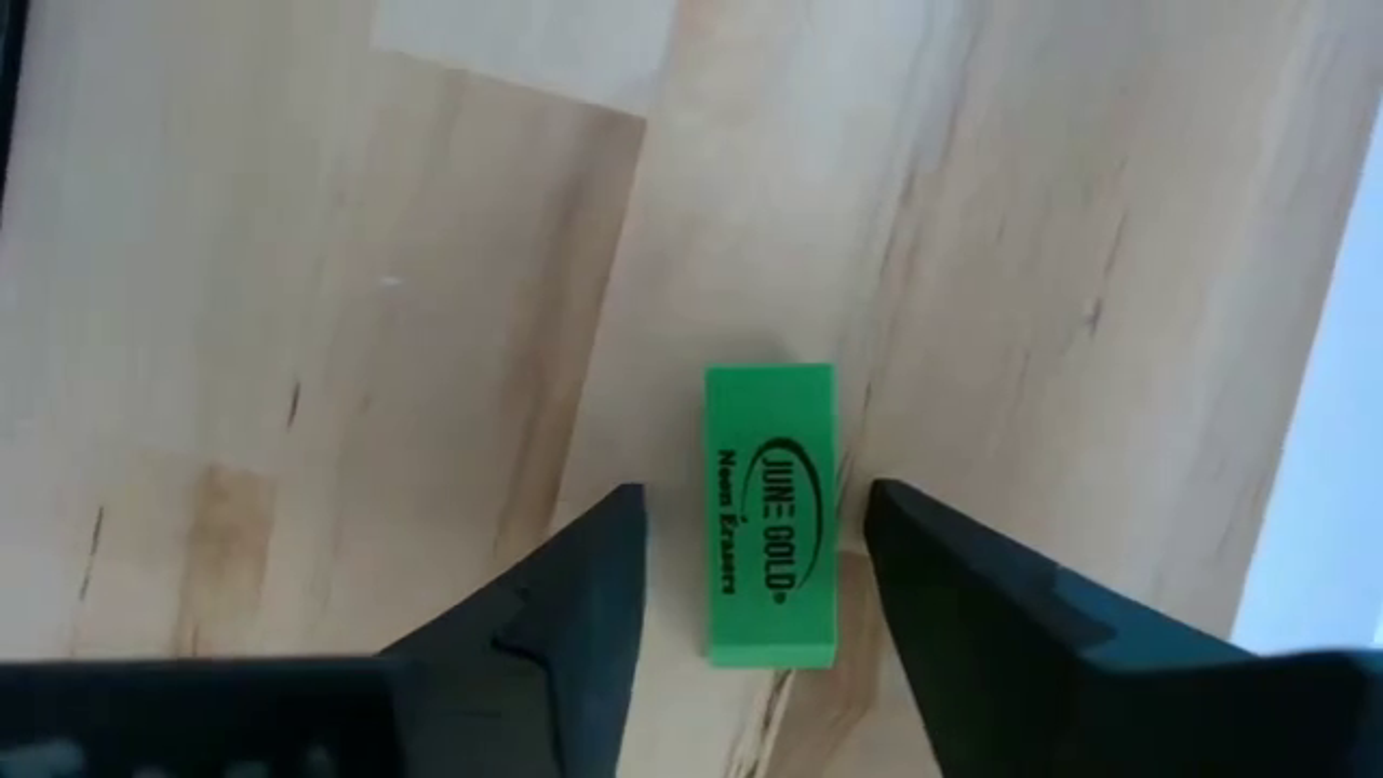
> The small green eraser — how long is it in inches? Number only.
1.6
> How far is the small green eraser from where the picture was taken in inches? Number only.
3.7
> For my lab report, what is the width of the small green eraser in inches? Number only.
0.7
